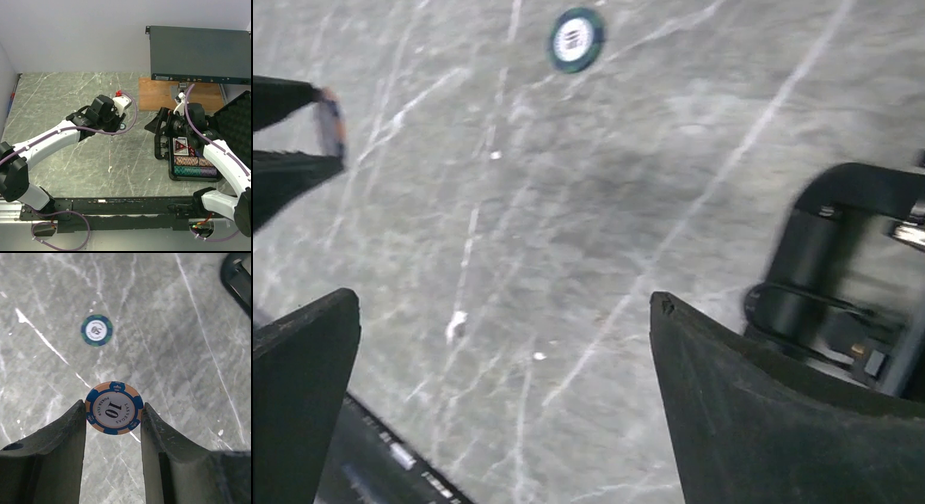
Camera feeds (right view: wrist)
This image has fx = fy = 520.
Q: how far till the fingertips are even with the case handle @ column 800, row 258
In metres, please.
A: around 0.056 meters
Q: Which way to the case handle @ column 800, row 258 from the tool tip, left or right?
A: right
